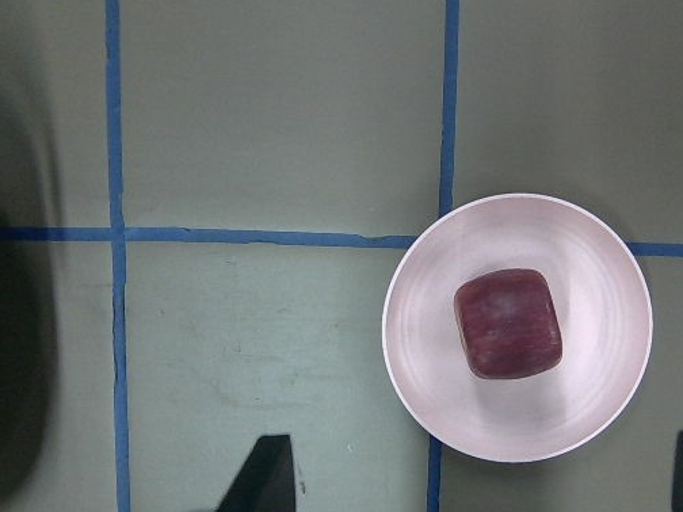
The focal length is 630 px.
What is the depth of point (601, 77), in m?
0.458
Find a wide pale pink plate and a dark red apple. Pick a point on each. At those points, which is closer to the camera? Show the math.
Wide pale pink plate: pixel (602, 367), depth: about 47.6 cm
Dark red apple: pixel (507, 323), depth: about 39.6 cm
Compare the depths: 39.6 < 47.6
Closer: dark red apple
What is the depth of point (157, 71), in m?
0.444
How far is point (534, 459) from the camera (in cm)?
46.6
